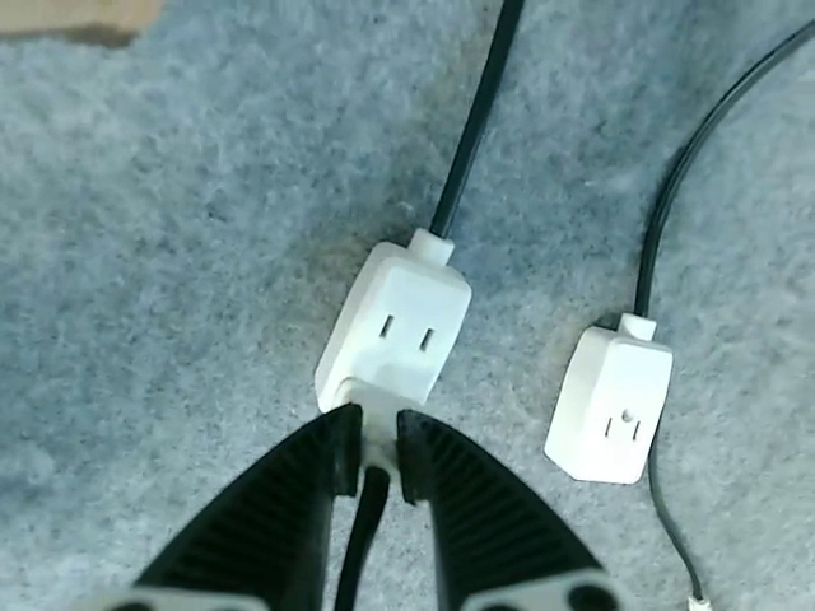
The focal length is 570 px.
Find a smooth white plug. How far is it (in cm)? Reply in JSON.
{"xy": [609, 406], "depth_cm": 18.3}
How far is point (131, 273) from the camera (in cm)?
14.3
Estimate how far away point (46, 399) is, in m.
0.147
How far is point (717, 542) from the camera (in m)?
0.262
